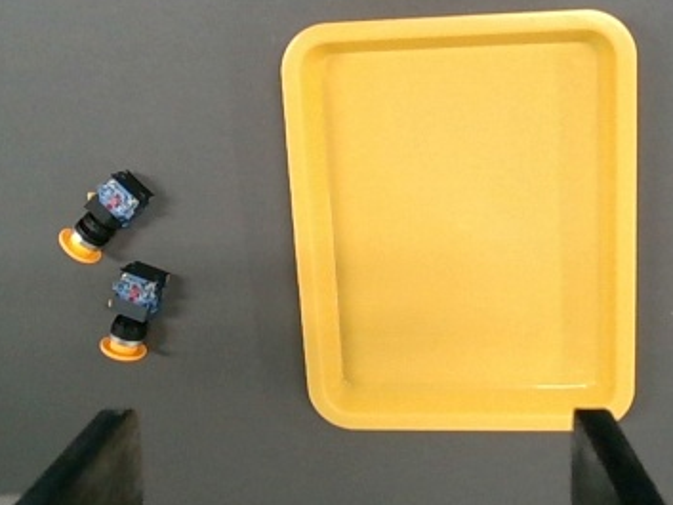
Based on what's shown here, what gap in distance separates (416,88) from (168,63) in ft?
0.674

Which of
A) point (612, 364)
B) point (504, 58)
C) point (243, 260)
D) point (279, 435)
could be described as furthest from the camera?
point (279, 435)

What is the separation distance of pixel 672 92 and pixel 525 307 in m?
0.207

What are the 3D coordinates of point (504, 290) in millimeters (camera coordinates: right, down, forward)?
(139, 31, 607)

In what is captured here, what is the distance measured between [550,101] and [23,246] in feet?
1.553

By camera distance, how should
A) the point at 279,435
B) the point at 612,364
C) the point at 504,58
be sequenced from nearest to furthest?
the point at 504,58 < the point at 612,364 < the point at 279,435

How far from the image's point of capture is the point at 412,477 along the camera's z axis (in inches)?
26.48

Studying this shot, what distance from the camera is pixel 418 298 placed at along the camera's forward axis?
2.039 feet

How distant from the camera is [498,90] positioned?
1.831ft

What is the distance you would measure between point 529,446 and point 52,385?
436 mm

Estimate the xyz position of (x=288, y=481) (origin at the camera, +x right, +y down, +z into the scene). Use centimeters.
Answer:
(-4.2, 20.6, 69.8)

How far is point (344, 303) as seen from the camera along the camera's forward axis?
0.634m

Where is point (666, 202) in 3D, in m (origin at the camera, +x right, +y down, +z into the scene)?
(0.259, -0.038, 0.560)

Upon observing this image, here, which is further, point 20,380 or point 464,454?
point 20,380

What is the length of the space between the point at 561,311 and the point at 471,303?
0.074 meters

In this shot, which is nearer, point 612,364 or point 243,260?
point 612,364

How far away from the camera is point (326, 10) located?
1.859 ft

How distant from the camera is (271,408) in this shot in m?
0.680

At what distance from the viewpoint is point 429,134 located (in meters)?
0.578

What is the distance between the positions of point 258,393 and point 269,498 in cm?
10.4

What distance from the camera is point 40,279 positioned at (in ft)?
2.249

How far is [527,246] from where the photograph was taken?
0.592 meters
